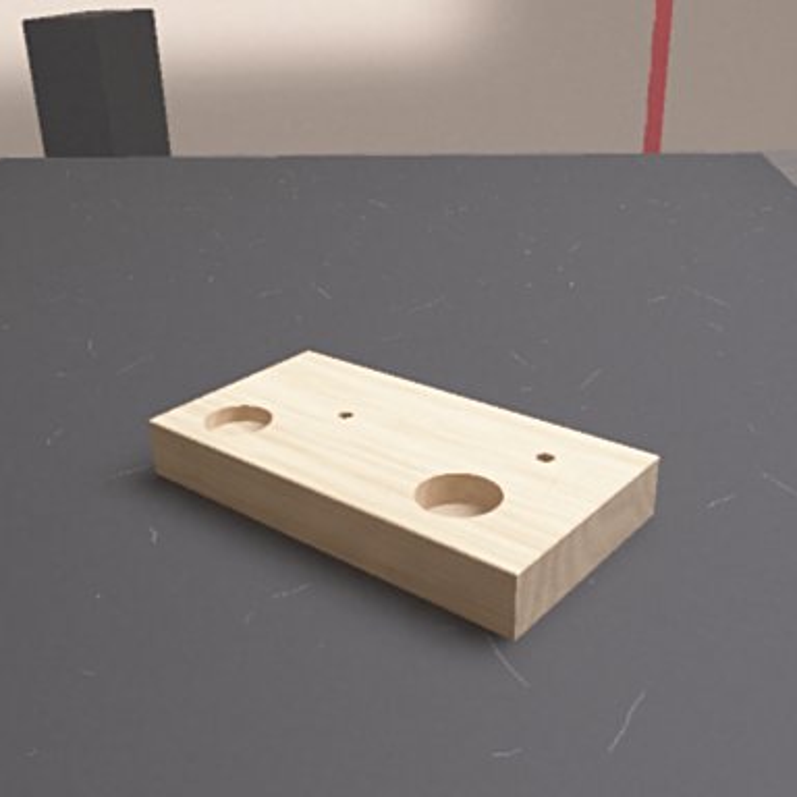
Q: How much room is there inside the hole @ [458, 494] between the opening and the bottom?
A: 0.4in
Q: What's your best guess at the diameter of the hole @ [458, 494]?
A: 1.0in
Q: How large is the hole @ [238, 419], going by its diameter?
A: 0.9in
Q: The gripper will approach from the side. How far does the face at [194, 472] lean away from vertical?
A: 0 degrees
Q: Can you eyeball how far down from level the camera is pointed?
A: 24 degrees
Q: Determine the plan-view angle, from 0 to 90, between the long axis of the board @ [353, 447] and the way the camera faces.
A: 50 degrees
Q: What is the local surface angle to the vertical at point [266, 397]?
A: 88 degrees
